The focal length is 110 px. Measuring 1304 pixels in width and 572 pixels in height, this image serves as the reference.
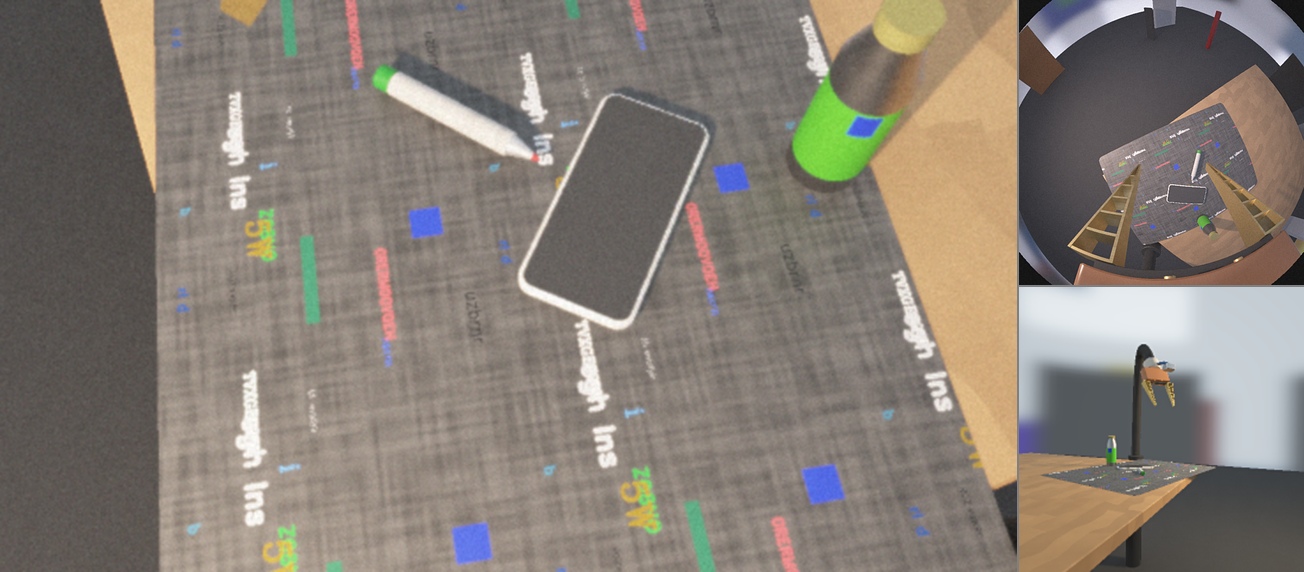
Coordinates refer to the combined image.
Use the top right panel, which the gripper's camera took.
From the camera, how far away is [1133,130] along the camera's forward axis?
106.4 cm

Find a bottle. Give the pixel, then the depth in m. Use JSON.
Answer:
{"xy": [1207, 227], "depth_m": 0.267}

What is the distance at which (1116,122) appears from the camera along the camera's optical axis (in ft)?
3.565

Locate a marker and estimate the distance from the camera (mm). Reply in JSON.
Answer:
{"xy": [1195, 164], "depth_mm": 389}

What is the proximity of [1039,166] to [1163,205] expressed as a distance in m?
2.139

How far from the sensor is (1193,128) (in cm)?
43.0

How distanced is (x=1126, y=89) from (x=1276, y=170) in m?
1.529

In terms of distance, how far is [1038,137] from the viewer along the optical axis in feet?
3.614

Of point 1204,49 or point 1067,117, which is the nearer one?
point 1067,117

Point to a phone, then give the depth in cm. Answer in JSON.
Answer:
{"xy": [1185, 194], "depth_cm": 37.6}

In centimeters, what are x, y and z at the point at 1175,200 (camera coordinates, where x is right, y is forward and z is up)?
(5.4, 37.2, -21.5)

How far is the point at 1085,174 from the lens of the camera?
3.250 feet

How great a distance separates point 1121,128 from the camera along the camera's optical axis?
3.518ft

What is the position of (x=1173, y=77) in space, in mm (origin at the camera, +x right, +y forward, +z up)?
(150, 1178, 785)

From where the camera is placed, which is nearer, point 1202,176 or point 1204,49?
point 1202,176

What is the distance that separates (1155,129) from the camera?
1.060 m

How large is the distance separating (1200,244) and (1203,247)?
35 millimetres

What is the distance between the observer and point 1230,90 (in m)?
0.465

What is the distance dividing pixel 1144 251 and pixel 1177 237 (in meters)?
0.164

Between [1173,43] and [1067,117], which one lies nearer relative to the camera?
[1067,117]
